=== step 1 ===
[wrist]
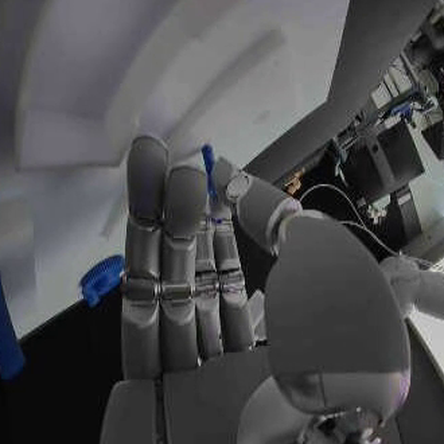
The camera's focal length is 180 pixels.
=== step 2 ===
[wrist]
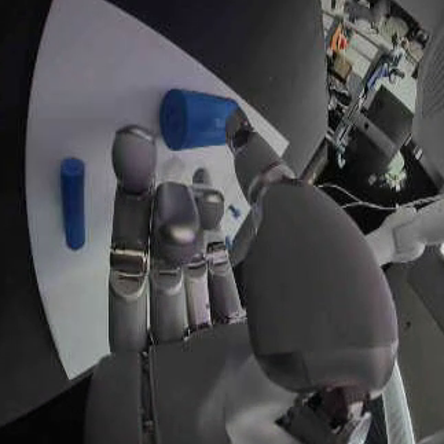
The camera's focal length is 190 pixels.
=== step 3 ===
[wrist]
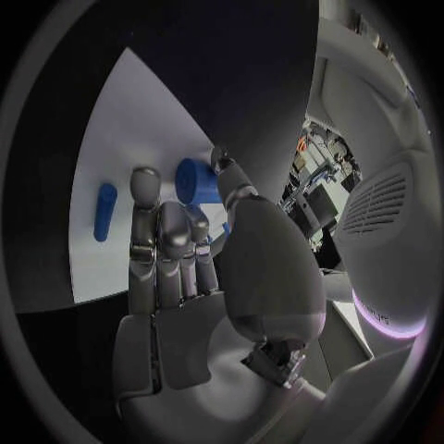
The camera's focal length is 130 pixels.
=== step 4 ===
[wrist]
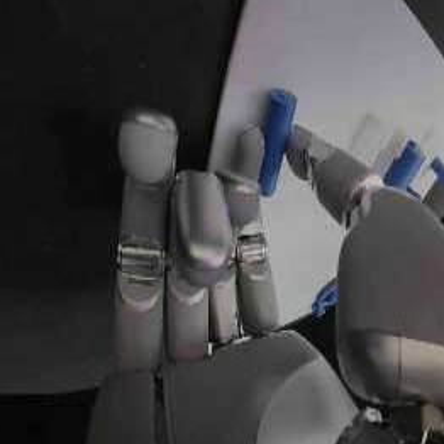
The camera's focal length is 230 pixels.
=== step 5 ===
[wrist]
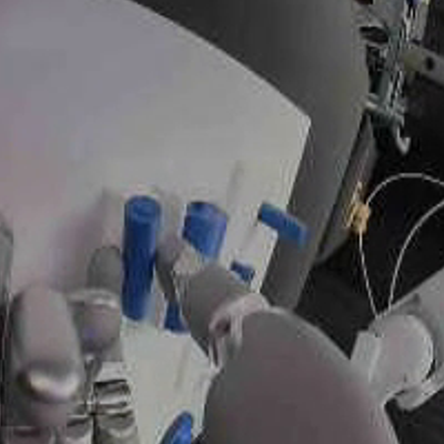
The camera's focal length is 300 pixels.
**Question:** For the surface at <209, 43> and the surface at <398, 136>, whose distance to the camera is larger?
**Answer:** the surface at <398, 136>

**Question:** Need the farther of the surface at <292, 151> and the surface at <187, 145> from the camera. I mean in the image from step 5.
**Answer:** the surface at <292, 151>

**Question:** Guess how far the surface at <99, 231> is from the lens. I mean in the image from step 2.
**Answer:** 140 mm

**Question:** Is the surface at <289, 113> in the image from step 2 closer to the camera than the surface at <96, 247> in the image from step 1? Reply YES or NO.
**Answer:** NO

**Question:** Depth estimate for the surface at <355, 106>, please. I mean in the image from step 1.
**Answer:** 303 mm

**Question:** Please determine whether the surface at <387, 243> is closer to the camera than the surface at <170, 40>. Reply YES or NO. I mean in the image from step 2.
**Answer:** NO

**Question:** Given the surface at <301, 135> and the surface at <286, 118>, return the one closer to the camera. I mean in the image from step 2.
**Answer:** the surface at <286, 118>

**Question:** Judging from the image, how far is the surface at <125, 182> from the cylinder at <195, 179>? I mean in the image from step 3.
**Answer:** 63 mm

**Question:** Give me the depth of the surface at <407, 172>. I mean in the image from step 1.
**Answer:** 670 mm

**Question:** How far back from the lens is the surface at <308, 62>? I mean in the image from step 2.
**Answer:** 222 mm

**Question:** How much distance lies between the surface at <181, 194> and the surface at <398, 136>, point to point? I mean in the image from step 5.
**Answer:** 1202 mm

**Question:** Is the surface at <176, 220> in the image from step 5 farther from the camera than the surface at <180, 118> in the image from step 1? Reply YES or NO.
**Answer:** YES

